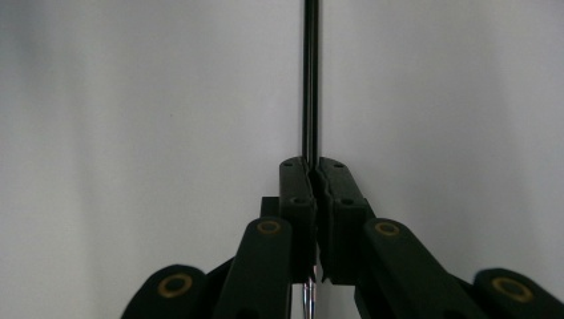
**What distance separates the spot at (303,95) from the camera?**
Around 11.7 centimetres.

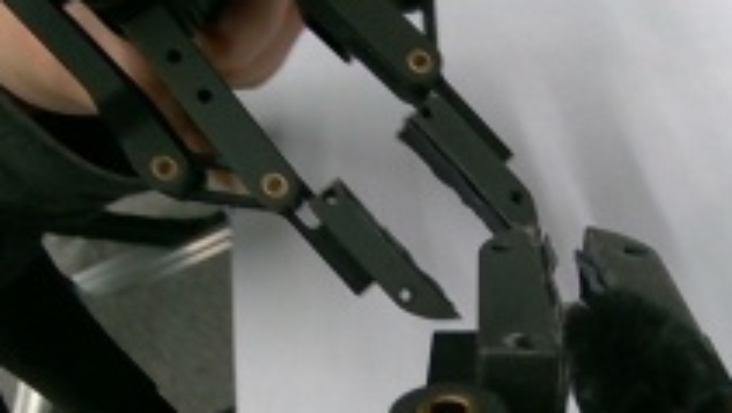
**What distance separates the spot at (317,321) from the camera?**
Around 28.2 centimetres.

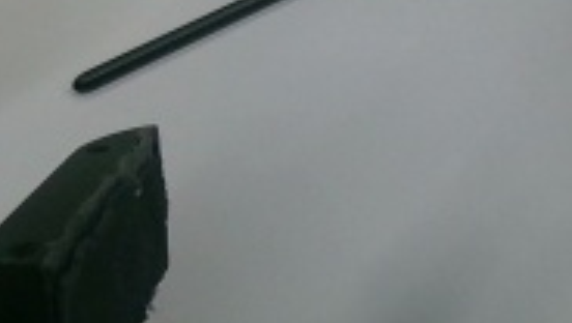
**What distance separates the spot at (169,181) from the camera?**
Around 20.1 centimetres.

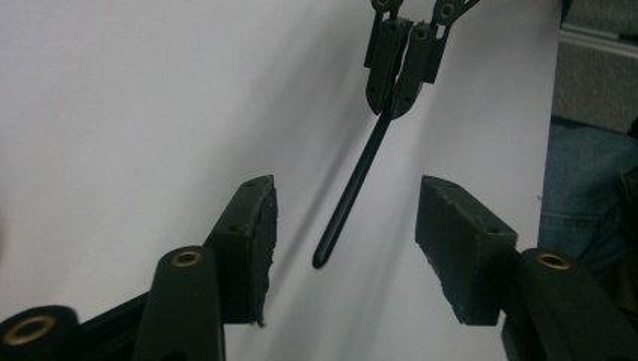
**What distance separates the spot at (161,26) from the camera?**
Around 28.2 centimetres.

